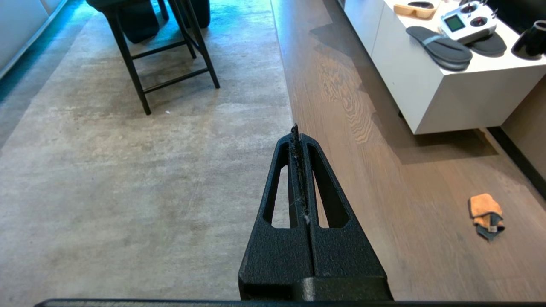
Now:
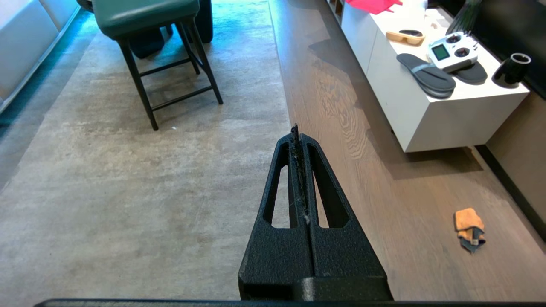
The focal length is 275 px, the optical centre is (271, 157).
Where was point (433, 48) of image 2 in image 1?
[446, 20]
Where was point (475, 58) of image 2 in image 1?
[493, 27]
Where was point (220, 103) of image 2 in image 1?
[217, 87]
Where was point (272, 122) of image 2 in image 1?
[271, 106]
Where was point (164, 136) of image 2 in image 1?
[156, 120]
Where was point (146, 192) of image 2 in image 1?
[137, 177]
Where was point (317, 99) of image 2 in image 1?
[319, 82]
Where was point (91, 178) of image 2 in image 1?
[78, 163]
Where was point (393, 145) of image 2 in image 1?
[401, 129]
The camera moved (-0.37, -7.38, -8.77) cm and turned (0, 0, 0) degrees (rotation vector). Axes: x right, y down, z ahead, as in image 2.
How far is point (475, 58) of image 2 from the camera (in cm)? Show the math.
Match in image 1: (493, 27)
Lens distortion: small
Corrected for the turn = (493, 27) rotated by (0, 0, 0) degrees = (493, 27)
Shift in y = 27 - 58 = -31 px
Pixels from centre = 27 - 157 = -130 px
Depth = (focal length * move down - pixels from centre * move ahead) / shift = (275 * (-7.38) - (-130) * (-8.77)) / (-31) = (-2029.5 - 1140.1) / (-31) = -3169.6 / (-31) = 102.2 cm
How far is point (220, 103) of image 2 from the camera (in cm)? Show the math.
Match in image 1: (217, 87)
Lens distortion: small
Corrected for the turn = (217, 87) rotated by (0, 0, 0) degrees = (217, 87)
Shift in y = 87 - 103 = -16 px
Pixels from centre = 87 - 157 = -70 px
Depth = (focal length * move down - pixels from centre * move ahead) / shift = (275 * (-7.38) - (-70) * (-8.77)) / (-16) = (-2029.5 - 613.9) / (-16) = -2643.4 / (-16) = 165.2 cm
